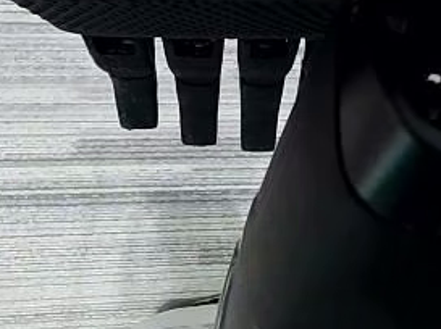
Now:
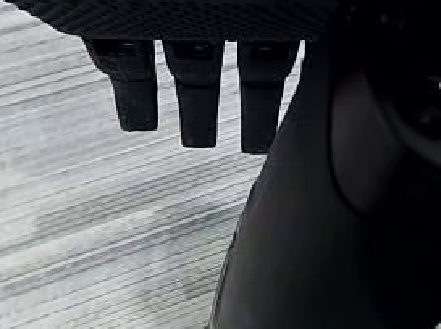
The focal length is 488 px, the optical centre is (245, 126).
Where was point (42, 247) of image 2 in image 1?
[77, 169]
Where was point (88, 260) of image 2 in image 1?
[115, 195]
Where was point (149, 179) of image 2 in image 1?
hidden
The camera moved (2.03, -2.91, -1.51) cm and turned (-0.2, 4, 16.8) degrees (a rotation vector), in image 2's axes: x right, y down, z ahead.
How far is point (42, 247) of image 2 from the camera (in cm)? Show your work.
In image 1: (77, 169)
Lens distortion: small
Corrected for the turn = (77, 169) rotated by (0.2, -4, -16.8) degrees = (59, 221)
Disparity in y = 221 - 247 = -26 px
Pixels from centre = 221 - 126 = 95 px
Depth = (focal length × move down - pixels from centre × move ahead) / disparity = (488 × (-2.91) - 95 × (-1.51)) / (-26) = (-1420.08 - (-143.45)) / (-26) = -1276.63 / (-26) = 49.1 cm
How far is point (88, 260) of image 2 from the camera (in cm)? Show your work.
In image 1: (115, 195)
Lens distortion: small
Corrected for the turn = (115, 195) rotated by (0.2, -4, -16.8) degrees = (104, 235)
Disparity in y = 235 - 260 = -25 px
Pixels from centre = 235 - 126 = 109 px
Depth = (focal length × move down - pixels from centre × move ahead) / disparity = (488 × (-2.91) - 109 × (-1.51)) / (-25) = (-1420.08 - (-164.59)) / (-25) = -1255.49 / (-25) = 50.2 cm
